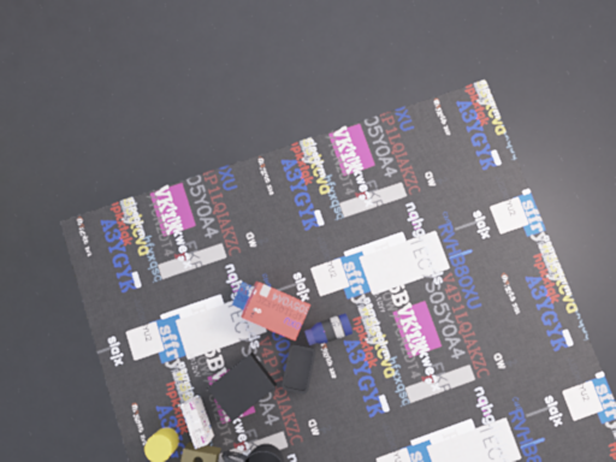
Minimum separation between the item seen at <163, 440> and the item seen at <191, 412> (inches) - 1.6 inches
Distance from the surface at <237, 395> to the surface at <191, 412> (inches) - 3.5 inches
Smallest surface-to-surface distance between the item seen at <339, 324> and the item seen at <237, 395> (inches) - 3.9 inches
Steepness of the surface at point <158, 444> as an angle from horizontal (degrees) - 1 degree
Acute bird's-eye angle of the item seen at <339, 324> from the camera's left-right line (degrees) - 19 degrees
